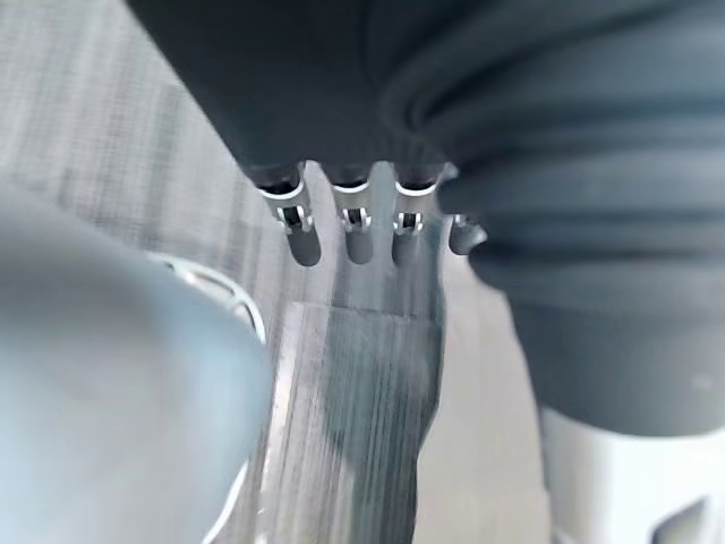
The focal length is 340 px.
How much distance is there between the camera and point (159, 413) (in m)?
0.15

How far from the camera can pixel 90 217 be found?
48.0 cm

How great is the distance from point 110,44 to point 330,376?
24.13 inches

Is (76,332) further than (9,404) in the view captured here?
Yes

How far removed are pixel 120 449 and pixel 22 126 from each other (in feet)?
1.90

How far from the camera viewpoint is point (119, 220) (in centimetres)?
49.2

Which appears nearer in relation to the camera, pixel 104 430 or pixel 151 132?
pixel 104 430

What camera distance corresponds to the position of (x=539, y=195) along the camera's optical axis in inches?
2.08

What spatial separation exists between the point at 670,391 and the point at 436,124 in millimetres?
58

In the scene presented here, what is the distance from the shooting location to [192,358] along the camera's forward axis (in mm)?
173

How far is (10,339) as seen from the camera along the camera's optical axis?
0.397 feet

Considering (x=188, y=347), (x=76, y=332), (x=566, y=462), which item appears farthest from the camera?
(x=188, y=347)

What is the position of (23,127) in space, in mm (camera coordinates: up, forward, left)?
(213, 464, 479)

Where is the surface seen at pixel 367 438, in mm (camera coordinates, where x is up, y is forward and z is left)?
(-263, 583, 8)

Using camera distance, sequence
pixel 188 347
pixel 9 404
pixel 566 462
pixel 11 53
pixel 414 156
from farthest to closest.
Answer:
pixel 11 53, pixel 188 347, pixel 9 404, pixel 414 156, pixel 566 462

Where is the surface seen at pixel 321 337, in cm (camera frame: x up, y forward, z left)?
(-9.1, 57.6, 8.6)

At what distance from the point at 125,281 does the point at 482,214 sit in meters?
0.17

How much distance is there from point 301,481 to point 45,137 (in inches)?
24.46

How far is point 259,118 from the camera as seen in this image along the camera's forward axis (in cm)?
7.8

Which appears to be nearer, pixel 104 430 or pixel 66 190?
pixel 104 430

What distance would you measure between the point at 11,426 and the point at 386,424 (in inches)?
21.48

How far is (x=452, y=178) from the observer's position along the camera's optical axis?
0.07 m

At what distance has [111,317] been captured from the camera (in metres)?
0.15
